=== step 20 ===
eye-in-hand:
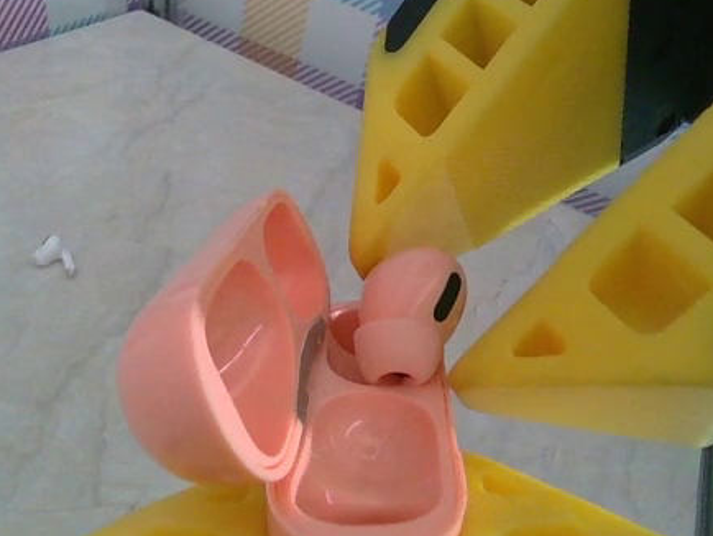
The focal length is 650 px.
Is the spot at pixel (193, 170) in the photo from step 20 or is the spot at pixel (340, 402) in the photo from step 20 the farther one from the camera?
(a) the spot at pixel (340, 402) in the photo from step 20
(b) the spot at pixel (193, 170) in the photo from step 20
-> (b) the spot at pixel (193, 170) in the photo from step 20
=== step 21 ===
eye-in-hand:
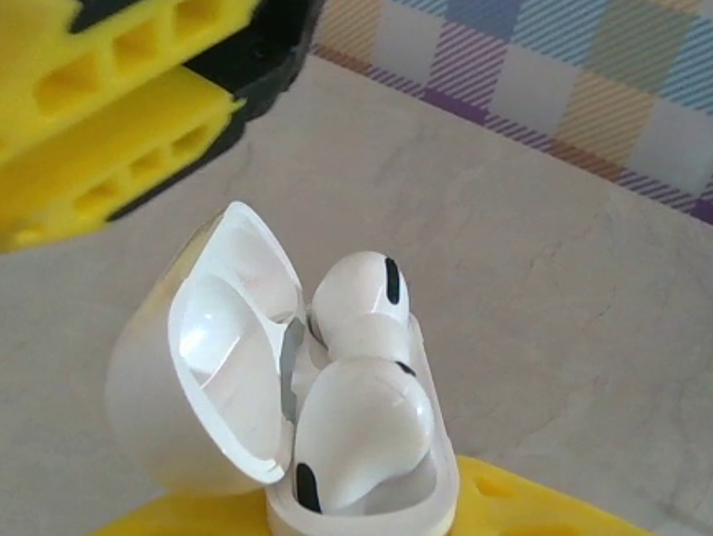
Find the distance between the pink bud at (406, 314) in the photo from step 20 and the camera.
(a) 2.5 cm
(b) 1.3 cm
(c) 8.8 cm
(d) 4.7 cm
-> (c) 8.8 cm
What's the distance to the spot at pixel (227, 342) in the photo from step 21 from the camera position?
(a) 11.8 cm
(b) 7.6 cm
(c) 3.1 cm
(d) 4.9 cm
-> (b) 7.6 cm
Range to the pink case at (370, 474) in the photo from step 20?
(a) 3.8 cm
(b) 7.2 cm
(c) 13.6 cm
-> (b) 7.2 cm
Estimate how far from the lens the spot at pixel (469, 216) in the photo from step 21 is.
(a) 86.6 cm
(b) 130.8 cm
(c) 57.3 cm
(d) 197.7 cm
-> (c) 57.3 cm
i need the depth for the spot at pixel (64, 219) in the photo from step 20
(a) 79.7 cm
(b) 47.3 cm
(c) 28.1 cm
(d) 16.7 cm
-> (b) 47.3 cm
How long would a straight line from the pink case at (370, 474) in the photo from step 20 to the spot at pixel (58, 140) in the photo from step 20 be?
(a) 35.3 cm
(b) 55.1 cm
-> (b) 55.1 cm
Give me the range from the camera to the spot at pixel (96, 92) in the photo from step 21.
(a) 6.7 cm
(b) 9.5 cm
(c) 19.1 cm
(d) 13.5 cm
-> (b) 9.5 cm
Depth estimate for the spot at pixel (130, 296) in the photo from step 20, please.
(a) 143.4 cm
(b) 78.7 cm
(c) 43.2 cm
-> (c) 43.2 cm
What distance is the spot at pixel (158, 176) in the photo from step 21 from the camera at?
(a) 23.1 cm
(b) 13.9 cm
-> (b) 13.9 cm
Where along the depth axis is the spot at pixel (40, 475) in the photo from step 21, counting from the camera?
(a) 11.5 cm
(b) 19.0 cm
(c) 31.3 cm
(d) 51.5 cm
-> (c) 31.3 cm
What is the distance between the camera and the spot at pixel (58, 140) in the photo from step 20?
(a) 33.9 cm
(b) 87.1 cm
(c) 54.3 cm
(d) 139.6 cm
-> (c) 54.3 cm
